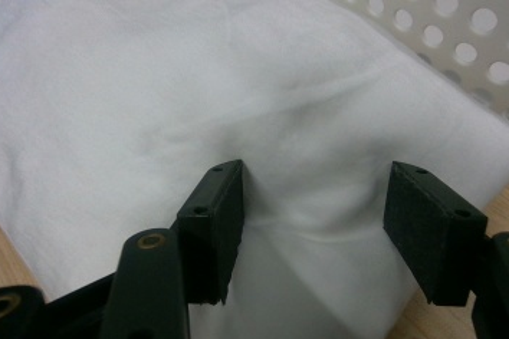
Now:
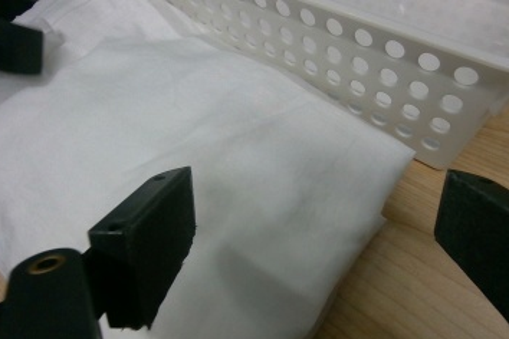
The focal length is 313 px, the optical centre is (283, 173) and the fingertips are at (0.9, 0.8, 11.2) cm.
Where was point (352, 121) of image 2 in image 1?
[455, 96]
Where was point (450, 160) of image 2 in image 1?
out of view
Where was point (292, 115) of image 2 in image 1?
[380, 80]
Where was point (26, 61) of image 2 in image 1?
out of view
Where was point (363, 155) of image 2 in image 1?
[466, 146]
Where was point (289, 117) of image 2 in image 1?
[376, 81]
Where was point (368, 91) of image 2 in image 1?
[481, 59]
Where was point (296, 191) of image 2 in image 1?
[372, 185]
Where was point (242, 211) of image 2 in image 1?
[306, 203]
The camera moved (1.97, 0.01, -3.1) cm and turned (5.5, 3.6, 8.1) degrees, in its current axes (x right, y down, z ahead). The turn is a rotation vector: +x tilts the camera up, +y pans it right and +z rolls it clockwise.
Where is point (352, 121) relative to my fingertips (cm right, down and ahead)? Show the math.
In image 1: (455, 96)
Lens distortion: small
Corrected for the turn = (455, 96) rotated by (-5.5, -3.6, -8.1) degrees = (417, 108)
Parallax in x = 417 - 352 = 65 px
Pixels from centre = 417 - 283 = 134 px
Depth = (focal length * move right - pixels from centre * move ahead) / parallax = (313 * 1.97 - 134 * (-3.1)) / 65 = (616.61 - (-415.4)) / 65 = 1032.01 / 65 = 15.9 cm
Right of the camera = (x - centre x) * depth / focal length = (352 - 283) * 15.9 / 313 = 3.5 cm
Down from the camera = (y - centre y) * depth / focal length = (121 - 173) * 15.9 / 313 = -2.6 cm
From the fingertips = (right, down, depth) - fingertips = (3.5, -2.6, 15.9) - (0.9, 0.8, 11.2) = (2.6, -3.4, 4.7) cm
Would the fingertips close on that exact spot? no
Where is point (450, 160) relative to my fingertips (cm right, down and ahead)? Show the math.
In image 1: out of view, so can't triangulate
Depth by eye ≈ 16.4 cm
Right of the camera = (x - centre x) * depth / focal length = (450 - 283) * 16.4 / 313 = 8.8 cm
Down from the camera = (y - centre y) * depth / focal length = (160 - 173) * 16.4 / 313 = -0.7 cm
From the fingertips = (right, down, depth) - fingertips = (8.8, -0.7, 16.4) - (0.9, 0.8, 11.2) = (7.9, -1.5, 5.2) cm
Would the fingertips close on that exact spot? no
